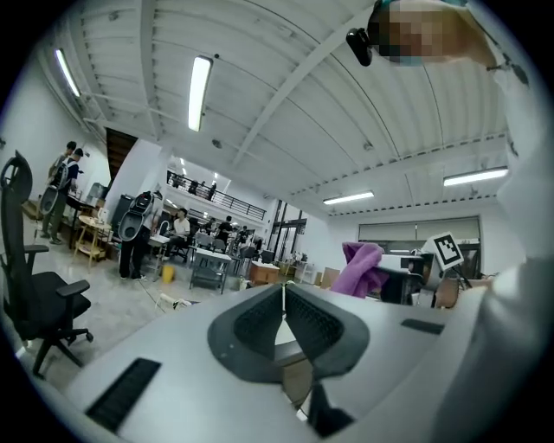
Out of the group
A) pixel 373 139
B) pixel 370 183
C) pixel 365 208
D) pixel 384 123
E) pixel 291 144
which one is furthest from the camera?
pixel 365 208

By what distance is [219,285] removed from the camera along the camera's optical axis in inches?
100.92

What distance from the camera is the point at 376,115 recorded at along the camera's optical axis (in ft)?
3.533

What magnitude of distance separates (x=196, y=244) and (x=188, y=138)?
234.6cm

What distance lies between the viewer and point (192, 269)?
2348mm

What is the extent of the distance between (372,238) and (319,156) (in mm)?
3069

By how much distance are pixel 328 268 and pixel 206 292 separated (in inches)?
143.70

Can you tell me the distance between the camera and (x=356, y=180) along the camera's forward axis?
2.387 m

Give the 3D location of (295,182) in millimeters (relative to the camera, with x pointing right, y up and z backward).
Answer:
(419, 930, -3154)

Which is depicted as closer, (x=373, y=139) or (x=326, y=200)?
(x=373, y=139)

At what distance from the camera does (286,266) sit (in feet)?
15.908

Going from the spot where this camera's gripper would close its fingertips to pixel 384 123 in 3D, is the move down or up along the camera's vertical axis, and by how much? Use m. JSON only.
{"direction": "up", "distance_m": 1.253}

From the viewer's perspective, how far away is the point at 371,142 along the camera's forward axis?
1.463m

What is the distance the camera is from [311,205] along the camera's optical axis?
4.214m

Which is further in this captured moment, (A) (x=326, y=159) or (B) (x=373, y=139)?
(A) (x=326, y=159)

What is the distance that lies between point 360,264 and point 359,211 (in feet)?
14.295

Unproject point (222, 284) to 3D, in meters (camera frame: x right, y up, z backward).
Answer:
(-1.231, -1.390, -2.559)

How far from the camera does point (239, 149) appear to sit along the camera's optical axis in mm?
2127

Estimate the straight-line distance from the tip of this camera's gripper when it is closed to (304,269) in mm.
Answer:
4527

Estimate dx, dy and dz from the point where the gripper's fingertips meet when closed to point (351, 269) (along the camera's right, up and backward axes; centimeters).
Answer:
(11.7, -3.2, -9.2)

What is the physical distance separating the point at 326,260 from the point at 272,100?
4538mm

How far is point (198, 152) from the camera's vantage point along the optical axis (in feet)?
8.037

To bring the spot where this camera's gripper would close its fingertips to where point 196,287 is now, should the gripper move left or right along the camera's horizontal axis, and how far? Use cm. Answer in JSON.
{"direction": "left", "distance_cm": 162.7}

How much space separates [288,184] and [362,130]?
2.164 m

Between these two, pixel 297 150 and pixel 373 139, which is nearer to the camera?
pixel 373 139

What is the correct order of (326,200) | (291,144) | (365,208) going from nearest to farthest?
1. (291,144)
2. (326,200)
3. (365,208)

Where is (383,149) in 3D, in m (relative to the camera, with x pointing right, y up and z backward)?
(1.538, 1.054, -1.488)
